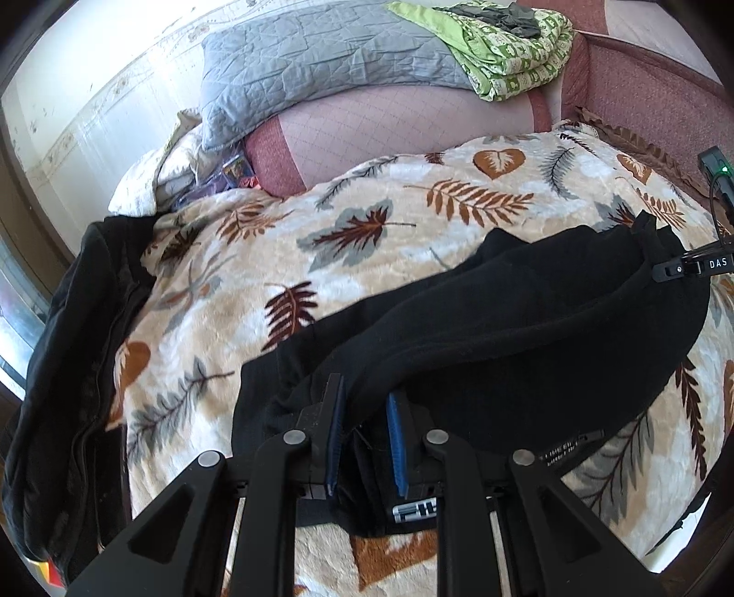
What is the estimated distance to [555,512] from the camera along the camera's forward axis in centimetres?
4.5

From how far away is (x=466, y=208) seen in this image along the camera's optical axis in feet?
1.148

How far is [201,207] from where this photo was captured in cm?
50.1

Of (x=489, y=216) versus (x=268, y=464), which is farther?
(x=489, y=216)

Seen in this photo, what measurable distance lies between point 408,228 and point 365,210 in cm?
9.1

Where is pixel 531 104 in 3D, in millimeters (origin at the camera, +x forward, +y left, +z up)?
(498, -437, 533)

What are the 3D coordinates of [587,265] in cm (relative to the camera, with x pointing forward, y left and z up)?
(17.0, -17.6, 3.3)

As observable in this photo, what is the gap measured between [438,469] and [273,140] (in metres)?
0.624

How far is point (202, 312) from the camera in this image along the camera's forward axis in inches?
11.60

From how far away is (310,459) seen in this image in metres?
0.071

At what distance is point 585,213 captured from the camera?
11.54 inches

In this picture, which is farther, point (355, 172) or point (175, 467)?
point (355, 172)

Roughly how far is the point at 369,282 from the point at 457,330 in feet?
0.532

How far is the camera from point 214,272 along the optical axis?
0.374 meters

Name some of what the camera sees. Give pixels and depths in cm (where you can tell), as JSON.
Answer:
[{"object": "pink cushion", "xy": [390, 129], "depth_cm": 51.2}, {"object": "black jacket", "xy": [78, 368]}, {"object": "folded green patterned cloth", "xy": [509, 51]}, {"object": "leaf-patterned blanket", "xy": [367, 230], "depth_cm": 36.5}, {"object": "grey quilted pillow", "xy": [312, 69], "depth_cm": 40.5}, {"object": "black pants", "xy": [505, 331], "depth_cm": 14.3}]

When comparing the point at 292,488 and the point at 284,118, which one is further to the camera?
the point at 284,118

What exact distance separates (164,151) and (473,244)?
66.8 cm

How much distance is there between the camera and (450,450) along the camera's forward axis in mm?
69
